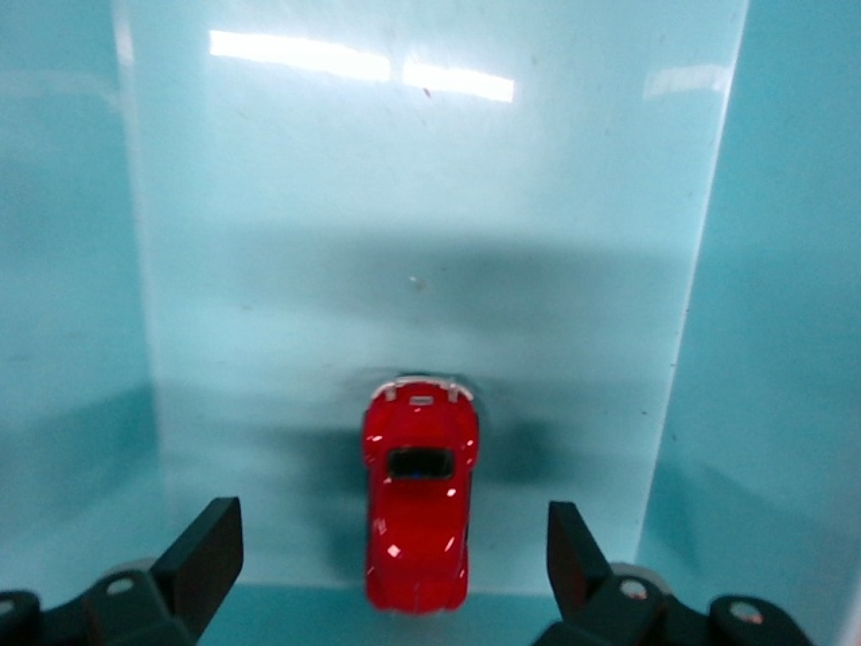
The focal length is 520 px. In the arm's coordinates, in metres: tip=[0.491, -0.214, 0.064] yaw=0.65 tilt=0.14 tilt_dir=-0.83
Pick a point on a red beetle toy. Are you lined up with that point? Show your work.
Red beetle toy: at (417, 509)
Where the gripper would land: (402, 469)
Gap right in the picture ≈ 0.006 m
Gap up in the picture ≈ -0.016 m
Picture right, in the arm's axes = (cos(yaw), sin(yaw)) = (cos(0.65), sin(0.65)) = (0.796, 0.605)
Picture up, in the arm's axes = (-sin(yaw), cos(yaw)) = (-0.605, 0.796)
Move = gap right × picture right + gap up × picture up = 0.006 × (0.796, 0.605) + (-0.016) × (-0.605, 0.796) = (0.014, -0.009) m
Goal = tip + move = (0.491, -0.214) + (0.014, -0.009) = (0.505, -0.223) m
Length of the move = √(0.014² + (-0.009)²) = 0.017 m
Lined up (within 0.02 m)? 0.017 < 0.02, so yes
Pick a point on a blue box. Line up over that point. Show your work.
Blue box: at (404, 216)
Where the gripper would land: (402, 469)
Gap right in the picture ≈ 0.001 m
Gap up in the picture ≈ 0.089 m
Picture right, in the arm's axes = (cos(yaw), sin(yaw)) = (cos(0.65), sin(0.65)) = (0.796, 0.605)
Picture up, in the arm's axes = (-sin(yaw), cos(yaw)) = (-0.605, 0.796)
Move = gap right × picture right + gap up × picture up = 0.001 × (0.796, 0.605) + 0.089 × (-0.605, 0.796) = (-0.053, 0.071) m
Goal = tip + move = (0.491, -0.214) + (-0.053, 0.071) = (0.438, -0.143) m
Length of the move = √((-0.053)² + 0.071²) = 0.089 m
Lined up before moving (within 0.02 m)? 0.089 ≥ 0.02, so no
